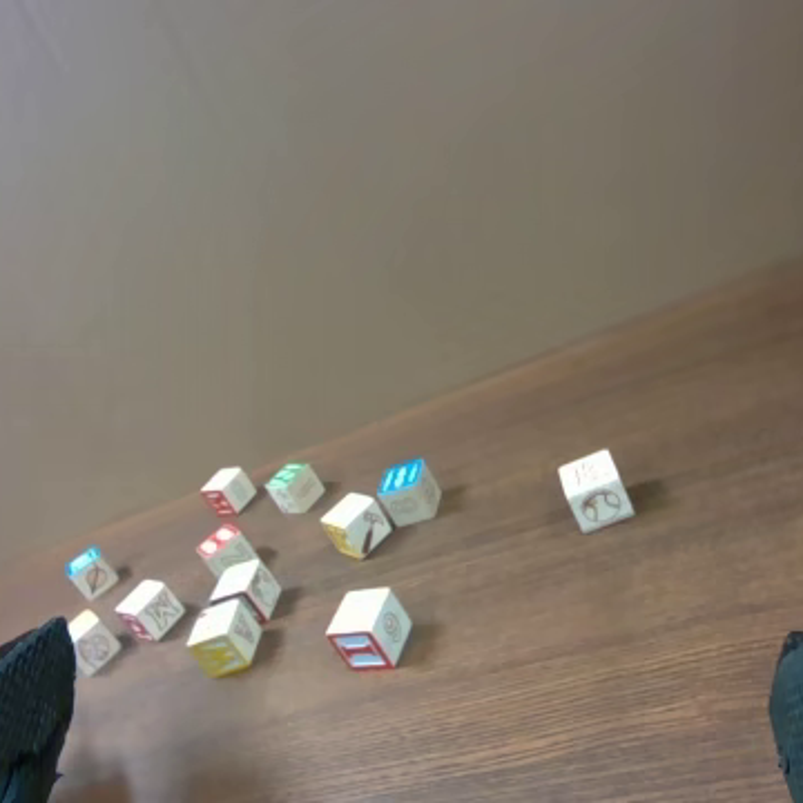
Input: If the arm jogs its gripper a bit to the right in the camera image, does that move it toward or away from the yellow-faced cube located at (224, 636)?
Output: away from
Input: Suppose something hits the cream cube located at (369, 632) on the side next to the yellow-faced cube located at (224, 636). Does the cream cube located at (369, 632) move left or right in the image?
Output: right
Input: Cropping in from just one edge, from which edge, bottom or top, would the cream cube located at (369, 632) survive longer than the shell-and-W cube located at (409, 491)?
Output: top
